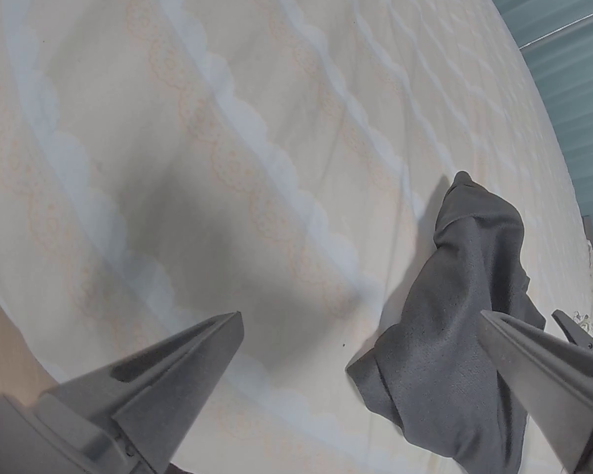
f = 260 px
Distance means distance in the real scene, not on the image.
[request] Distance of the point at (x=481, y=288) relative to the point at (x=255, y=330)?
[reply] They're about 136 millimeters apart.
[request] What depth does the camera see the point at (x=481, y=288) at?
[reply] Roughly 136 millimeters from the viewpoint.
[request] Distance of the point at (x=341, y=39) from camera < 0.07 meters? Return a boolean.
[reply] false
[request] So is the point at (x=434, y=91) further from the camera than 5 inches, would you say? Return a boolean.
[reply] true
